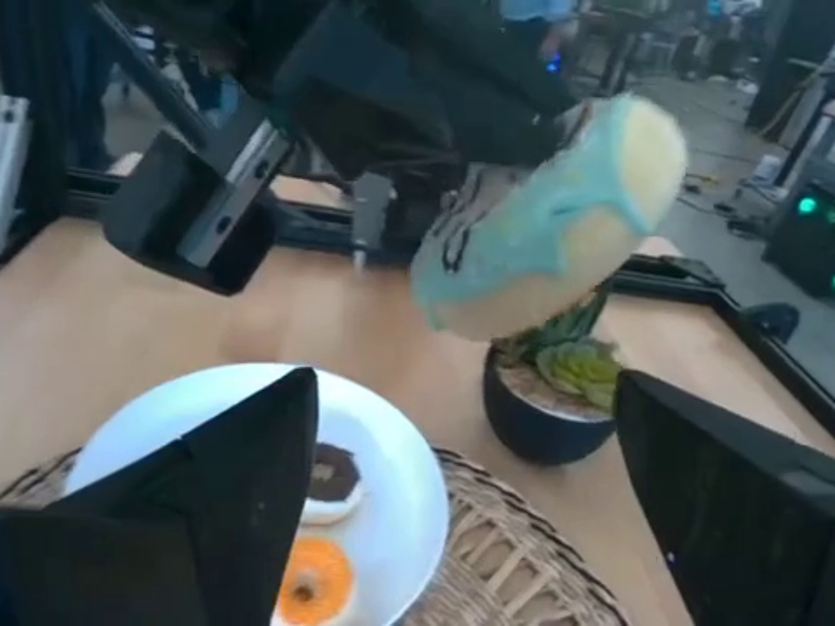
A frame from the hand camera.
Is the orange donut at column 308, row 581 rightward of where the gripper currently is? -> No.
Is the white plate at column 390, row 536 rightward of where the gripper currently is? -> No.
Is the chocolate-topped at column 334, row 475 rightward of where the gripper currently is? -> No.
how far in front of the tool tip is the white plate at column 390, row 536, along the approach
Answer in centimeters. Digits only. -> 14.8
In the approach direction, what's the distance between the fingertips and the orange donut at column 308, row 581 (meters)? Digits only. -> 0.103
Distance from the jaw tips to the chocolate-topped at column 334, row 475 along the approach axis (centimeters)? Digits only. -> 16.6
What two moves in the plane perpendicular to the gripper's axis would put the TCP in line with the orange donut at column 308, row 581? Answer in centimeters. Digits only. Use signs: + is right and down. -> (-5.7, 15.2)
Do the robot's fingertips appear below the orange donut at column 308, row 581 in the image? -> No.
